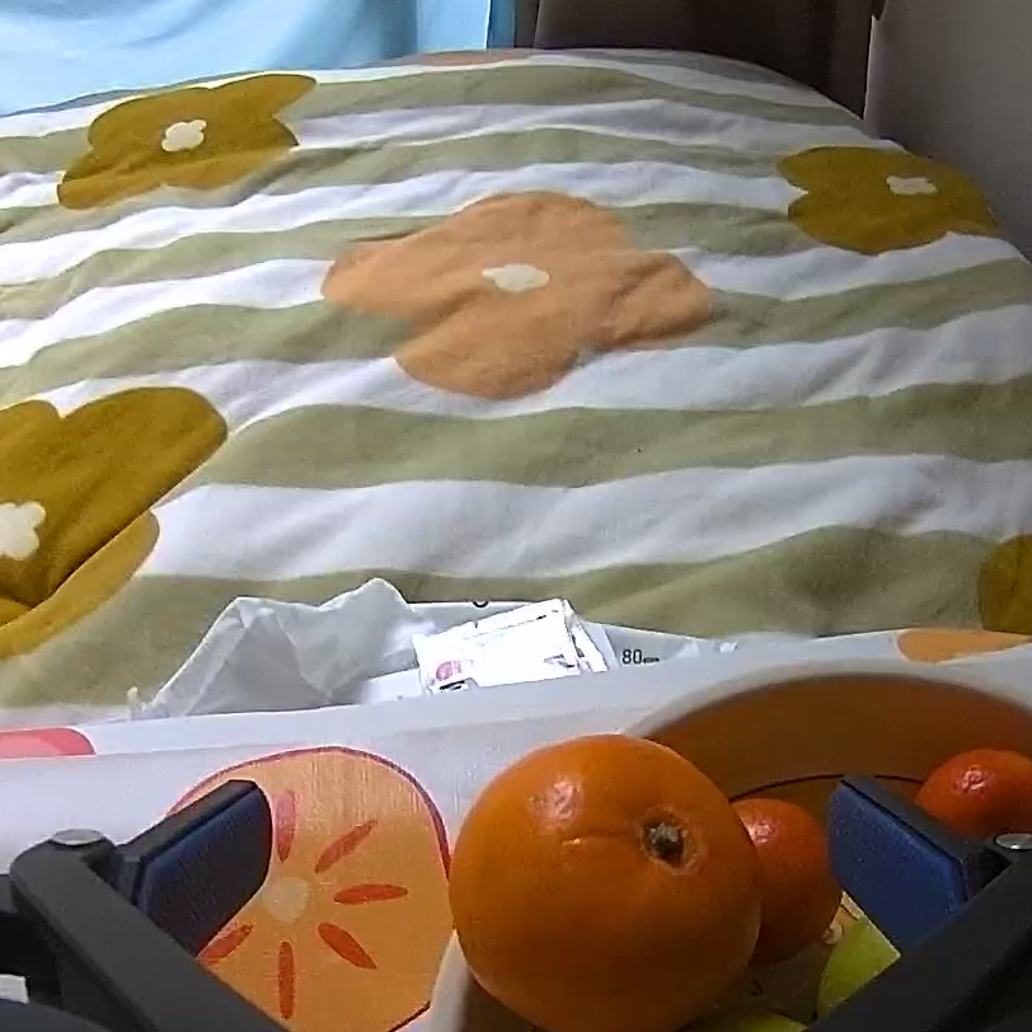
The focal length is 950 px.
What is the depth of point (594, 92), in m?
0.943
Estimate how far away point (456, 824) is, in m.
0.236
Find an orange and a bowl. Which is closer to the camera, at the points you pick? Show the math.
Orange: pixel (610, 887), depth ≈ 15.2 cm
Bowl: pixel (833, 726), depth ≈ 22.6 cm
Comparison: 15.2 < 22.6
Closer to the camera: orange
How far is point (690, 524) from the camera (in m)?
0.559
